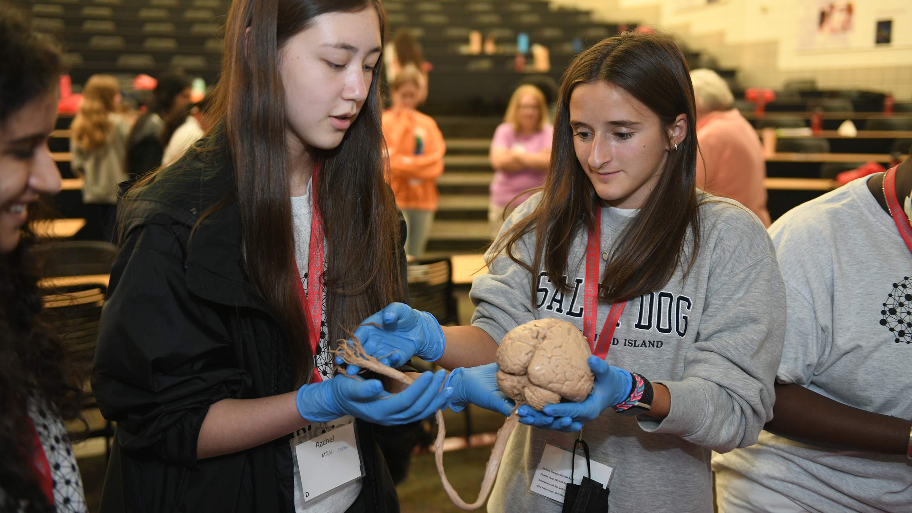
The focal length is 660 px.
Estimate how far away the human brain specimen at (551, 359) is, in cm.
117.5
